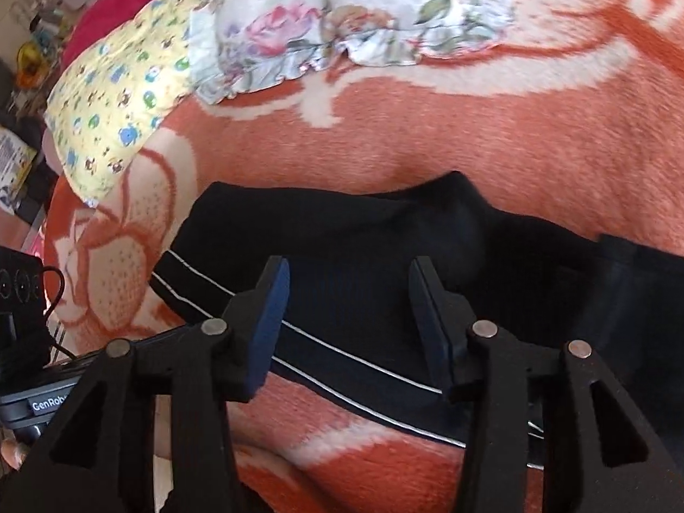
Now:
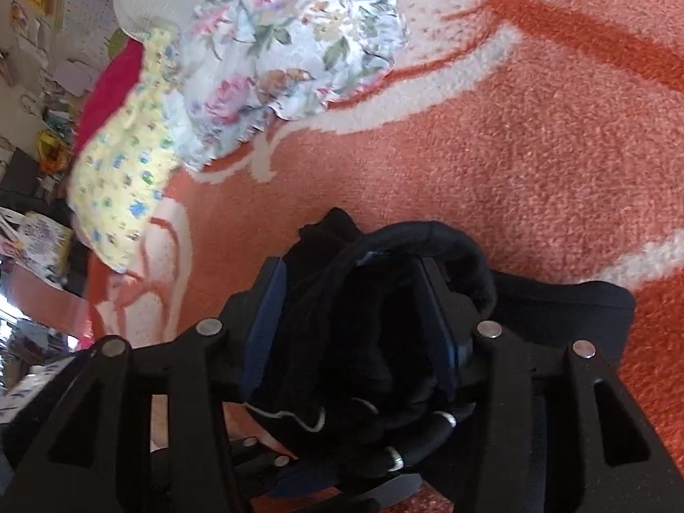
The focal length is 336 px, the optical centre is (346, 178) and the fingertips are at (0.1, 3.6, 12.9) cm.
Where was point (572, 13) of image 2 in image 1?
[682, 51]
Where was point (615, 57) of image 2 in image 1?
out of view
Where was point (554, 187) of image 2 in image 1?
[682, 195]
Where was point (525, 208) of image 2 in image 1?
[661, 208]
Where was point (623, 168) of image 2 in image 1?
out of view
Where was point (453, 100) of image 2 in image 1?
[575, 91]
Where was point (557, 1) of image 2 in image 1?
[668, 35]
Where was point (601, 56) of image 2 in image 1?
out of view
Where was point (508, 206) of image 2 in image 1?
[645, 204]
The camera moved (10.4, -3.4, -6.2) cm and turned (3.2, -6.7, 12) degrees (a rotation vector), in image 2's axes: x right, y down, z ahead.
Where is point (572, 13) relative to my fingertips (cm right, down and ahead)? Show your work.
Match in image 1: (682, 51)
Lens distortion: too large to triangulate
Depth ≈ 19.8 cm
Right of the camera ≈ 18.0 cm
Down from the camera ≈ -13.2 cm
From the fingertips = (right, down, depth) - fingertips = (18.0, -13.2, 19.8) - (0.1, 3.6, 12.9) = (17.9, -16.8, 6.9) cm
If I closed now, would that point be between the fingertips? no
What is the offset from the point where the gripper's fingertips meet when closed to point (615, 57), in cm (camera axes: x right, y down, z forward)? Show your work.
Match in image 1: out of view, so can't triangulate
Depth ≈ 16.1 cm
Right of the camera ≈ 18.2 cm
Down from the camera ≈ -8.2 cm
From the fingertips = (right, down, depth) - fingertips = (18.2, -8.2, 16.1) - (0.1, 3.6, 12.9) = (18.1, -11.8, 3.2) cm
If I closed now, would that point be between the fingertips? no
